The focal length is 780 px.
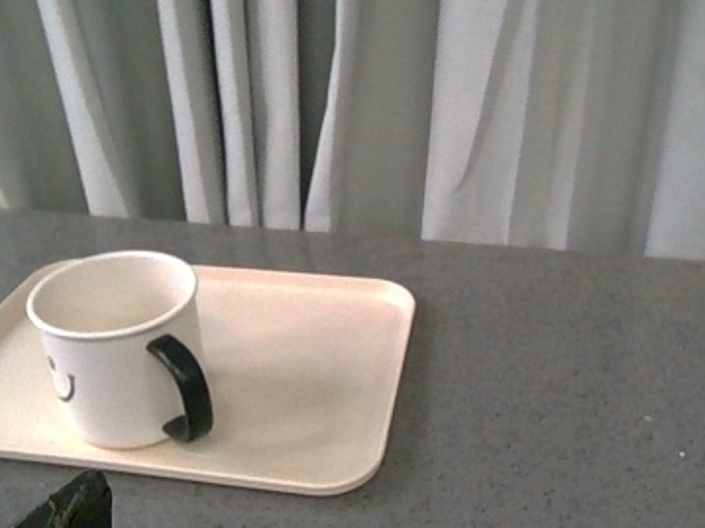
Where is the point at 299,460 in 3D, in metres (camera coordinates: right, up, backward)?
(-0.031, -0.114, -0.446)

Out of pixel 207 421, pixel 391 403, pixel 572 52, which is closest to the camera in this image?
pixel 207 421

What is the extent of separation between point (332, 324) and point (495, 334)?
0.389 feet

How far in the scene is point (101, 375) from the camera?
1.387ft

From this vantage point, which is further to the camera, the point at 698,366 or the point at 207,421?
the point at 698,366

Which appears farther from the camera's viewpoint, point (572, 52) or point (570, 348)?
point (572, 52)

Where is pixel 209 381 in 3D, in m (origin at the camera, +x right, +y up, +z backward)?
(-0.095, -0.078, -0.516)

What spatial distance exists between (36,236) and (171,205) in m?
0.125

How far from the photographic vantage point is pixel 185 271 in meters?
0.470

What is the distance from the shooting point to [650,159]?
63.2 cm

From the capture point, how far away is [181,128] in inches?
27.08

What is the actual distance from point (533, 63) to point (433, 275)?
179 millimetres

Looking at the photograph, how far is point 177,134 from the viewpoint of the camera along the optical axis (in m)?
0.696

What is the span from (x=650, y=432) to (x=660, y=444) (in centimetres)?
1.1

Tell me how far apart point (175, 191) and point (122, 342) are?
360mm

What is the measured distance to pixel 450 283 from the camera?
0.625 meters

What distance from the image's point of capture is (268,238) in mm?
703

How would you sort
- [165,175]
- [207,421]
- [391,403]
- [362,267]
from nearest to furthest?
[207,421] → [391,403] → [362,267] → [165,175]

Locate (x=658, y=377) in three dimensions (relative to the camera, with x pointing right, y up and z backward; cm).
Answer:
(20.3, -7.6, -50.8)

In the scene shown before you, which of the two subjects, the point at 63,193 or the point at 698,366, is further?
the point at 63,193

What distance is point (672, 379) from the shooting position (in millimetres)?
507

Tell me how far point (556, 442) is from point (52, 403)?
0.317m

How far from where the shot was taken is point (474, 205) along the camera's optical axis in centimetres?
66.0
